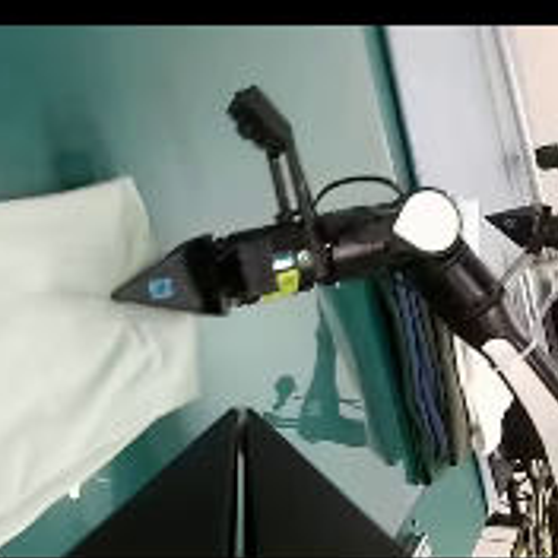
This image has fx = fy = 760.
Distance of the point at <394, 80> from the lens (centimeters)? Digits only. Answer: 116.4
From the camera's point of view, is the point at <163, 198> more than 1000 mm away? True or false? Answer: False.
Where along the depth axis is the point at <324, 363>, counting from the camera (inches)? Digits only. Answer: 33.1
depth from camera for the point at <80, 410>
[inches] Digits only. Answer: 20.4
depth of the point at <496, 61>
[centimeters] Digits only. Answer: 171.7
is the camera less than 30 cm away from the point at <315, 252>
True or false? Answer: False.
